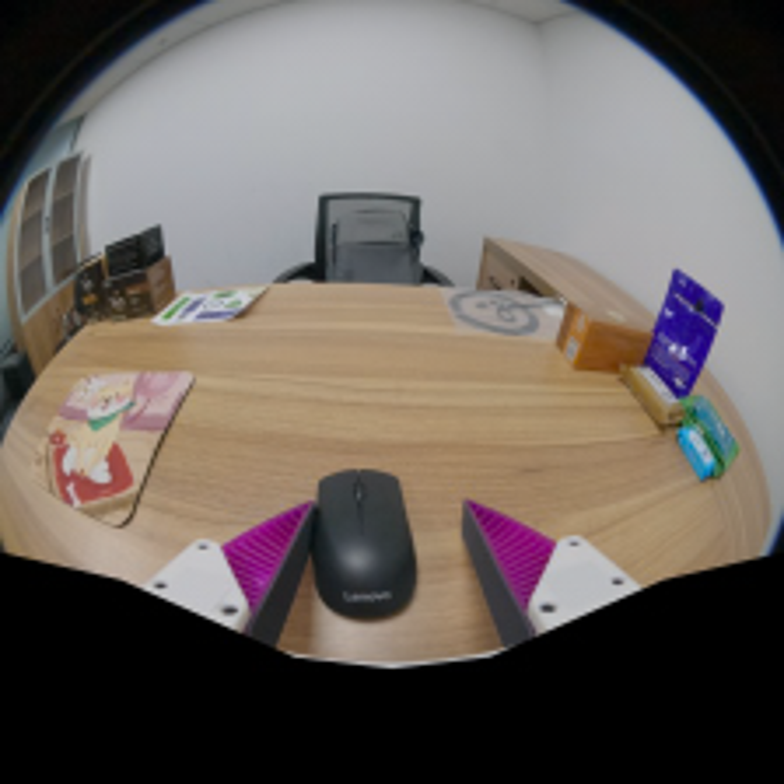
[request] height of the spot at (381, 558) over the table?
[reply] 4.4 cm
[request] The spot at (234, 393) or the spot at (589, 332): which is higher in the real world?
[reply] The spot at (589, 332)
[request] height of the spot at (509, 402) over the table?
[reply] 0.0 cm
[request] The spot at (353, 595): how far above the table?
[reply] 3.3 cm
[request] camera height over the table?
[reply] 19.3 cm
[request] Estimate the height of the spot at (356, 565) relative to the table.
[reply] 4.3 cm
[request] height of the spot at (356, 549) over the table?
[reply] 4.5 cm
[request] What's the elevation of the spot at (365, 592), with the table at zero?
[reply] 3.5 cm
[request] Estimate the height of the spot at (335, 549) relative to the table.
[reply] 4.2 cm
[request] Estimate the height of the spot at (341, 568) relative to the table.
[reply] 4.1 cm
